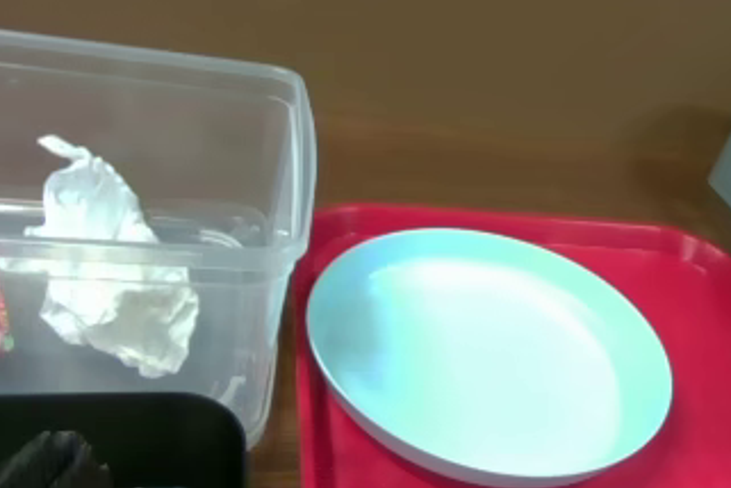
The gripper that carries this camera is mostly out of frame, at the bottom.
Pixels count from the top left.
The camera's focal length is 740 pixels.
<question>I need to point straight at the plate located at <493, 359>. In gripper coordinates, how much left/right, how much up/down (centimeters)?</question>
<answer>1.6 cm right; 16.6 cm down</answer>
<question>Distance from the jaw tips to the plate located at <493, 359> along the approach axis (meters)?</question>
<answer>Roughly 0.239 m</answer>
